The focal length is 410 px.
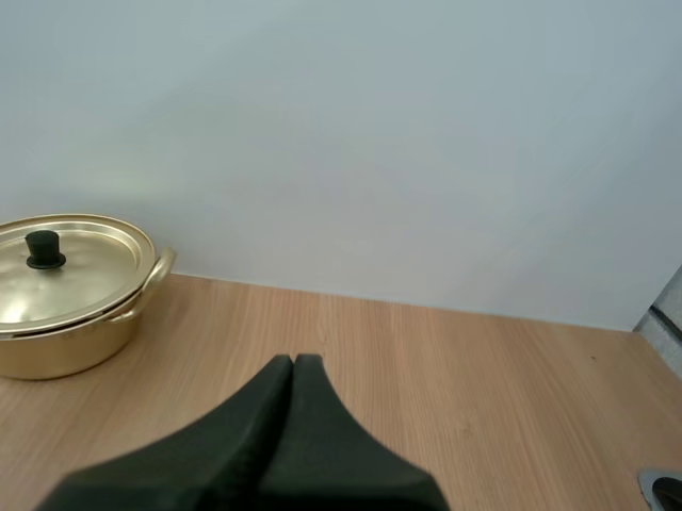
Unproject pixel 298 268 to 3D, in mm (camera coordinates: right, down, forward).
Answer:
(-52, 10, 480)

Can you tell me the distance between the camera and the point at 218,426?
0.235 ft

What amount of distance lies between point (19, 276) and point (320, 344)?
0.27m

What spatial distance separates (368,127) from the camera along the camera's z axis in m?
0.39

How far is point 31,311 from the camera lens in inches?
12.02

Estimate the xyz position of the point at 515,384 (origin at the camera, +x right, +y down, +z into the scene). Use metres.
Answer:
(0.177, 0.129, 0.423)

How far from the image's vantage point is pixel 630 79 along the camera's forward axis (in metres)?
0.36

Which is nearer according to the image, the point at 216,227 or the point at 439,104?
the point at 439,104

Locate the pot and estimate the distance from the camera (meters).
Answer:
[66,298], 0.322 meters

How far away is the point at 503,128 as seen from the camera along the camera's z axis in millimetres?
386

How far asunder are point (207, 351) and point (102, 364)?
0.09m

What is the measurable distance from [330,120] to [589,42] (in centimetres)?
23.1

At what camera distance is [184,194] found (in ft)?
1.40

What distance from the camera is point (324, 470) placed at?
56 mm

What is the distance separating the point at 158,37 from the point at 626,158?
447 millimetres

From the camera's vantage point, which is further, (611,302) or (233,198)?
(611,302)

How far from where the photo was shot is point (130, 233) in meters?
0.40

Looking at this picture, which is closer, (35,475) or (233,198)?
(35,475)
